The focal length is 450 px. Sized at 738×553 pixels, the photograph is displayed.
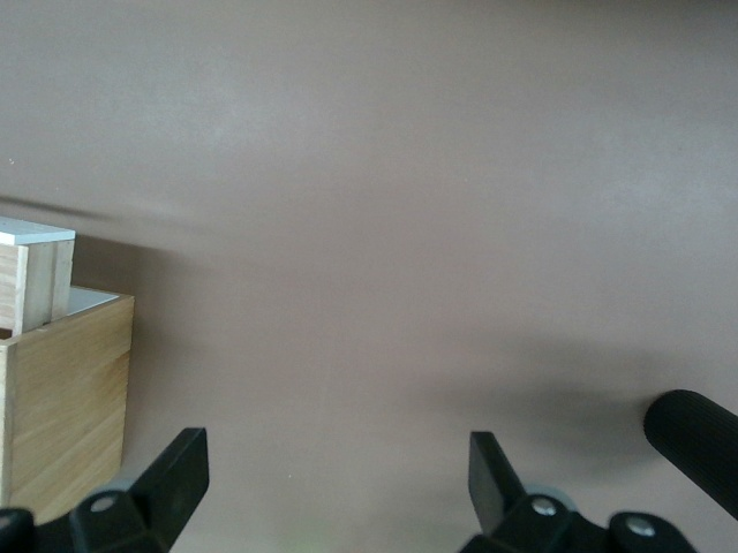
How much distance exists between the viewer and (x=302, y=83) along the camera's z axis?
1.727ft

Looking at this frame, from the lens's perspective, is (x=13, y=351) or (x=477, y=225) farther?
(x=477, y=225)

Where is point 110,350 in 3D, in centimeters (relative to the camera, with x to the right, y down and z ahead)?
(-31.9, 8.8, 53.9)

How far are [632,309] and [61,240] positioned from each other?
2.174 ft

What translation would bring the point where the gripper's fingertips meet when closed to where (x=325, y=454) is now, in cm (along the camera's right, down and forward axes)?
(-5.3, 18.4, 45.1)

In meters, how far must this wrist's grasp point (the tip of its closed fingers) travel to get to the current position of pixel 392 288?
0.411

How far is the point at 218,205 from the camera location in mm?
553

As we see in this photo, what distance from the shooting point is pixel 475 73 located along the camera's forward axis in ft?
1.717

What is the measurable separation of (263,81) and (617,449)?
668 mm

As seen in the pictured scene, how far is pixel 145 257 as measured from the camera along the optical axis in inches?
22.26

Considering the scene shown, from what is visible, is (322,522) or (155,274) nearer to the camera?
(155,274)

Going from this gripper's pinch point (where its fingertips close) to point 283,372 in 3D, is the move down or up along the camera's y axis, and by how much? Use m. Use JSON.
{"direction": "down", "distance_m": 0.066}

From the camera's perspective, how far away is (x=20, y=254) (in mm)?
385

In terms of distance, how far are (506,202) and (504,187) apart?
1.9 cm

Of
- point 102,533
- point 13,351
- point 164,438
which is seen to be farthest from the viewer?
point 164,438

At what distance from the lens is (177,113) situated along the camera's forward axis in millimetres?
533

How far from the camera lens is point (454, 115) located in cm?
53.2

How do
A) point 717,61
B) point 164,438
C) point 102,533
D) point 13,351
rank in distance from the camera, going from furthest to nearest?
point 164,438
point 717,61
point 13,351
point 102,533

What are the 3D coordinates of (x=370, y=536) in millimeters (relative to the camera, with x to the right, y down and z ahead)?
(-2, 372, 638)

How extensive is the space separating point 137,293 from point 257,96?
0.293 meters

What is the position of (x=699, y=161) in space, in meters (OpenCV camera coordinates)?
(0.401, -0.143, 0.541)

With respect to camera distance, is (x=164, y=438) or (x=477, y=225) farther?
(x=164, y=438)

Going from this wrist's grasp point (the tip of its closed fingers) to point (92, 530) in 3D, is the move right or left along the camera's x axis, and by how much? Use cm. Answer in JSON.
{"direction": "left", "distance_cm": 5.3}

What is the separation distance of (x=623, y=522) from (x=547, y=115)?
52.4cm

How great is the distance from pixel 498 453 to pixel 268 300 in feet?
1.564

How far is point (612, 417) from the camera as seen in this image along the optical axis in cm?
60.1

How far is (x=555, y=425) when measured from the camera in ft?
1.981
